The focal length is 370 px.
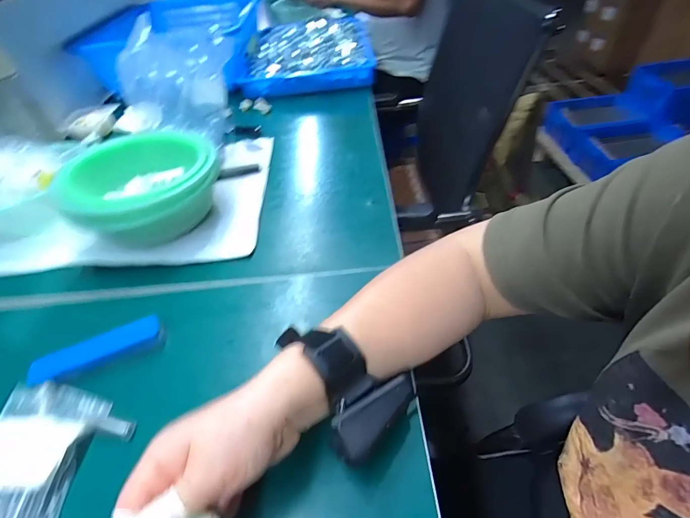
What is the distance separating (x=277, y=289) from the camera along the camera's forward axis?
399 millimetres

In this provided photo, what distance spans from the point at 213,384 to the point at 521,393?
0.91m

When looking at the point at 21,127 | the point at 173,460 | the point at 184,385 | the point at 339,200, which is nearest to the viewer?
the point at 173,460

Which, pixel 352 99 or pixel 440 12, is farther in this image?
pixel 440 12

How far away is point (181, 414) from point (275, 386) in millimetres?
128

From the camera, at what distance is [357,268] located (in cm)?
41.4

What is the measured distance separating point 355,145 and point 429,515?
1.706 feet

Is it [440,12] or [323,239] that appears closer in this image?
[323,239]

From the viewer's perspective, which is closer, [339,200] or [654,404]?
[654,404]

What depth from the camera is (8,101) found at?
56.8 centimetres

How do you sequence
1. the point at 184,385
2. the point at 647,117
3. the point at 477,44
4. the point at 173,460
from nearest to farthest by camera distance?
the point at 173,460
the point at 184,385
the point at 477,44
the point at 647,117

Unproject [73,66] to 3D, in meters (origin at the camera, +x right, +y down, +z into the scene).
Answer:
(-0.560, -0.398, 0.766)

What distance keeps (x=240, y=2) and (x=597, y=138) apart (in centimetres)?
142.6

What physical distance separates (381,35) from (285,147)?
2.489ft

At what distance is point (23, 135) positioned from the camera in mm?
588

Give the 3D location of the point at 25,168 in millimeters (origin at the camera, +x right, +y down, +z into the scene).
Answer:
(-456, -129, 529)

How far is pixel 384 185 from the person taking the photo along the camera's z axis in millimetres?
525

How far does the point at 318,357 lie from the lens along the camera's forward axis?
0.849 ft

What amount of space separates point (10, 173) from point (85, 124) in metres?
0.28

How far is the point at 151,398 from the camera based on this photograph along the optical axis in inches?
12.67

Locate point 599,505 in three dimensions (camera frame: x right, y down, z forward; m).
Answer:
(0.174, 0.168, 0.254)

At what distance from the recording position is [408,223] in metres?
0.65

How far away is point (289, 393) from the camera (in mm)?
241
